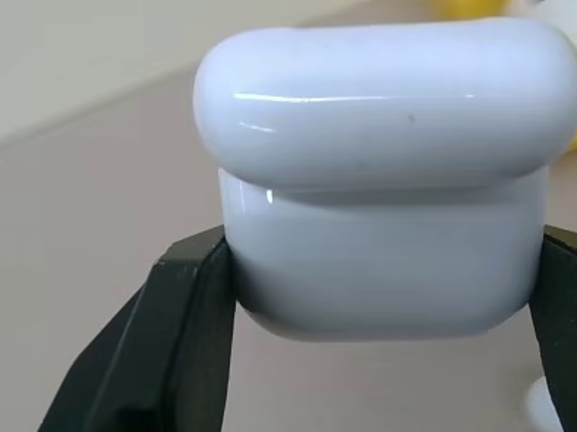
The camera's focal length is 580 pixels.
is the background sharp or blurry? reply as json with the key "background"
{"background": "blurry"}

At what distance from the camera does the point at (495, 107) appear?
about 67mm

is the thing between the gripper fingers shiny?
yes, it's shiny

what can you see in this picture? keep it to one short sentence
a glossy white rounded object, two black gripper fingers, a greyish surface, and some blurry yellow and white things near the right side.

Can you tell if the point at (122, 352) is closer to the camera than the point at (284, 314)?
yes

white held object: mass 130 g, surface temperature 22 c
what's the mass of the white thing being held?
its mass is 130 g.

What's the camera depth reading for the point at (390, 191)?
about 79mm

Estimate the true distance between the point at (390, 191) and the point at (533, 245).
about 24mm

